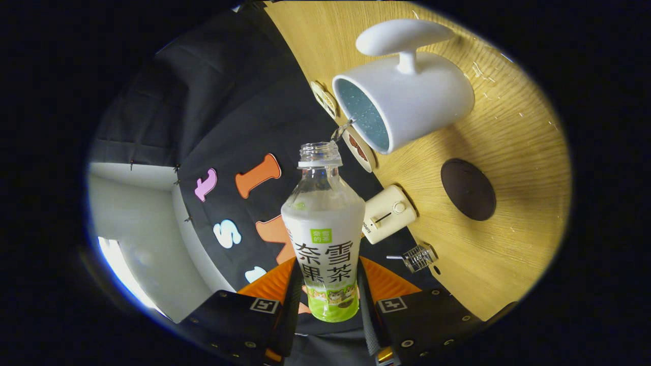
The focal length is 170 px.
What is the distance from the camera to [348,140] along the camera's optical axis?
0.568 meters

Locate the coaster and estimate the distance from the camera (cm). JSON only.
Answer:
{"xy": [468, 189], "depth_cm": 18.4}

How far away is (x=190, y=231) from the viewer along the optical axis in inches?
62.04

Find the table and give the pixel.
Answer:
[508, 152]

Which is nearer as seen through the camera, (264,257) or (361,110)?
(361,110)

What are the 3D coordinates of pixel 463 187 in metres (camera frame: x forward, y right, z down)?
(0.194, 0.205, -0.003)

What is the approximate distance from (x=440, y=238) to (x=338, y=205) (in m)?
0.426

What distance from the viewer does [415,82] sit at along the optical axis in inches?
2.97

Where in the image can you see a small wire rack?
[418, 257]

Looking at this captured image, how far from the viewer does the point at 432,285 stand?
642mm

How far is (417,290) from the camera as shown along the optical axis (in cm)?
8.0

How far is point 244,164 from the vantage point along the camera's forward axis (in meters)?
0.852

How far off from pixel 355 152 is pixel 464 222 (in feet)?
1.513

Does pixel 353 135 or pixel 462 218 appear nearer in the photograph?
pixel 462 218

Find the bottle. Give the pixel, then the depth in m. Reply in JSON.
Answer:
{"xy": [323, 239], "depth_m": 0.098}

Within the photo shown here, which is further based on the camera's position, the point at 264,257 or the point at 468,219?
the point at 264,257

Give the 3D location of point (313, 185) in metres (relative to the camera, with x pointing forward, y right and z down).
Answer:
(0.107, -0.010, -0.003)

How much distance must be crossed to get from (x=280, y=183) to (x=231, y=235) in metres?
0.524

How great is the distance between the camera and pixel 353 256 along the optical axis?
114 millimetres

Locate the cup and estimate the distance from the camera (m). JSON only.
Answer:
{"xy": [407, 101], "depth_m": 0.080}

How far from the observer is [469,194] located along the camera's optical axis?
0.185 meters

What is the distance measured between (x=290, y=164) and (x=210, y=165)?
25.45 inches

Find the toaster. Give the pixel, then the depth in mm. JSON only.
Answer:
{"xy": [387, 213], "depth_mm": 416}
